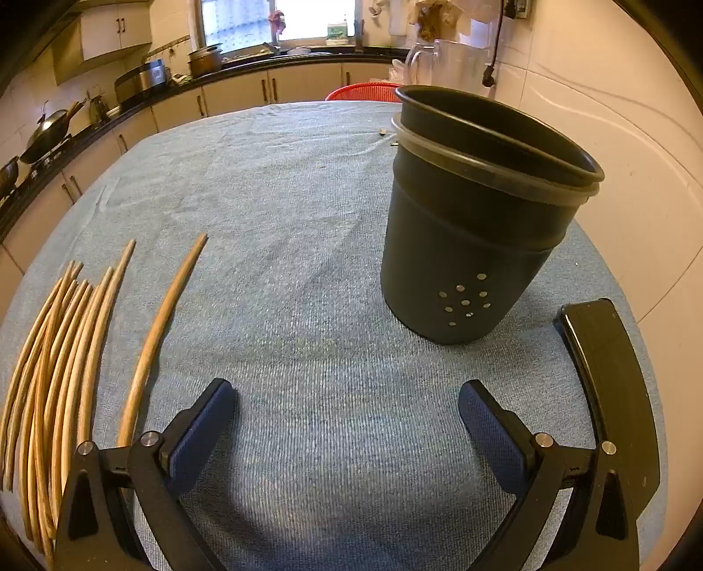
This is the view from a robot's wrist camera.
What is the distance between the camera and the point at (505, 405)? The distance from the camera to the point at (505, 405) comes out to 10.7 centimeters.
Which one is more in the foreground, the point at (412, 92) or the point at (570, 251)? Of the two, the point at (412, 92) and the point at (570, 251), the one nearest the camera is the point at (412, 92).
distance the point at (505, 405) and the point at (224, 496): In the real scene, the point at (505, 405) and the point at (224, 496) are separated by 13.5 centimeters, point to point.
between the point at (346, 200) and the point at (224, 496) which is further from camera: Comparing the point at (346, 200) with the point at (224, 496), the object at greater depth is the point at (346, 200).
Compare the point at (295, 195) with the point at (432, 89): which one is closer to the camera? Between the point at (432, 89) and the point at (295, 195), the nearer to the camera turns out to be the point at (432, 89).
